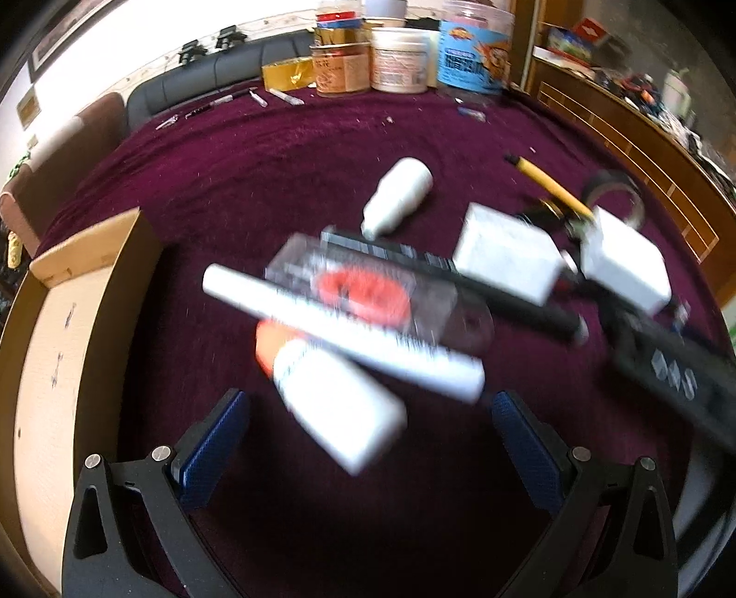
> Could you estimate how far pixel <346, 378> is from the camera (centimeters)? Leave out the unit.
9
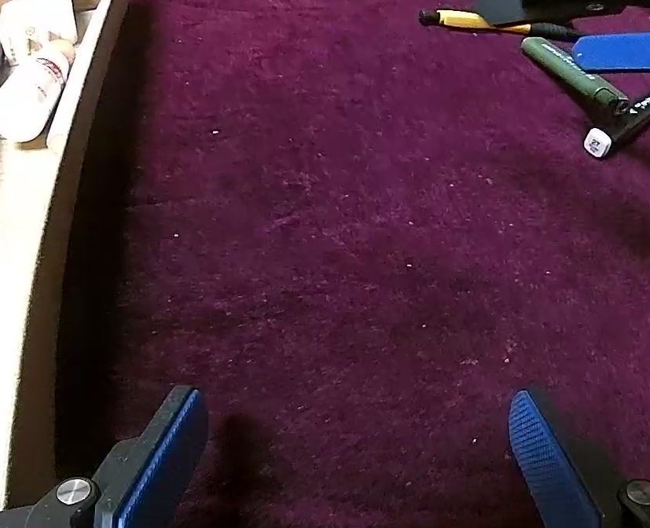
> Could you estimate how far pixel <89, 351> is from the camera (centimeters)? Leave out the unit.
14
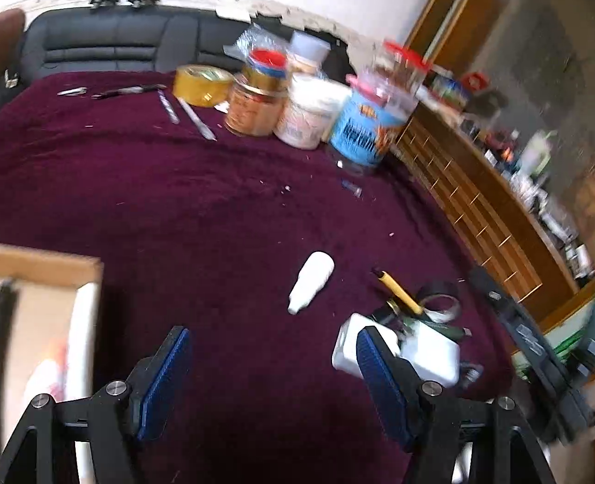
> Could you estimate how far pixel <264, 377> is from the camera (centimeters)? Leave out the unit.
20
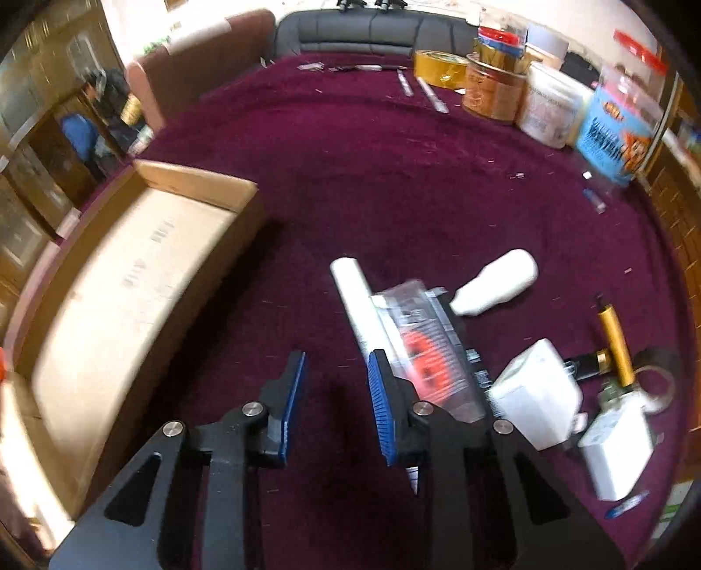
> Could you estimate how far pixel <408, 239> is from the camera (centimeters)? Leave out the unit.
19
